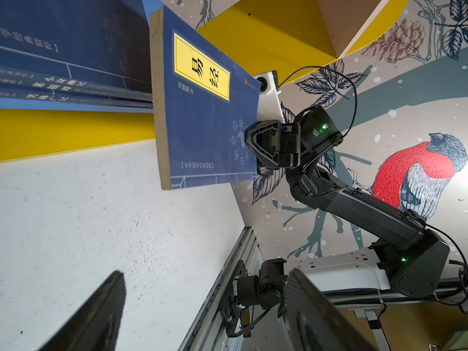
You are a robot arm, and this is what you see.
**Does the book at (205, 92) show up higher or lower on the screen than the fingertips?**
higher

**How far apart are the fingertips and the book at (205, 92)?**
about 15.0 centimetres

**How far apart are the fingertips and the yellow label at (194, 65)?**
about 15.6 centimetres

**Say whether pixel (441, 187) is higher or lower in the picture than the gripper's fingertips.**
higher

